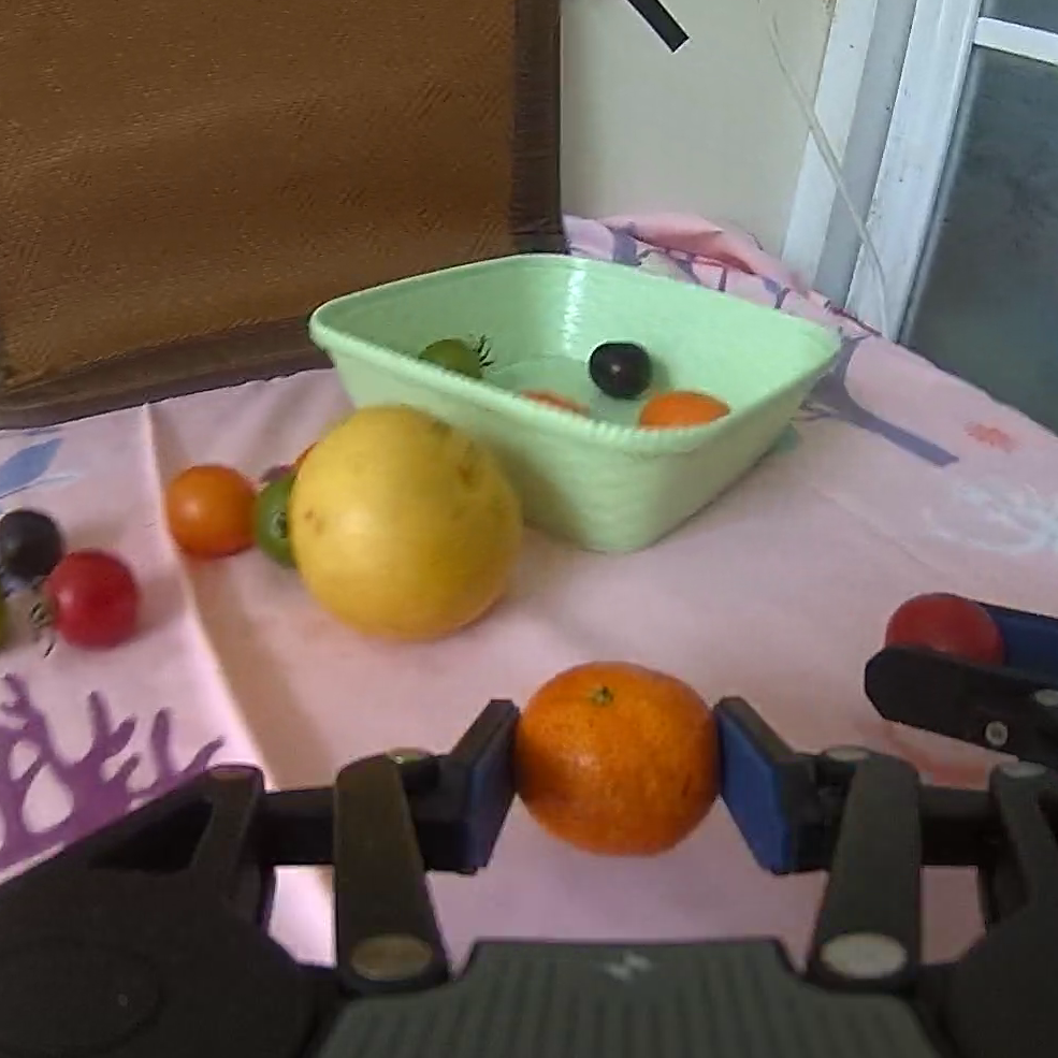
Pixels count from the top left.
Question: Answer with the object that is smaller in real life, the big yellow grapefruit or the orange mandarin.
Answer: orange mandarin

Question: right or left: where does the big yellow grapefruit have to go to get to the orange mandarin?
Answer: right

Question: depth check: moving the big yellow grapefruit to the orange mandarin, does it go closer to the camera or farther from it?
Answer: closer

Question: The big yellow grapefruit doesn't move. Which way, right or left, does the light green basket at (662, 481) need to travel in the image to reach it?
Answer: left

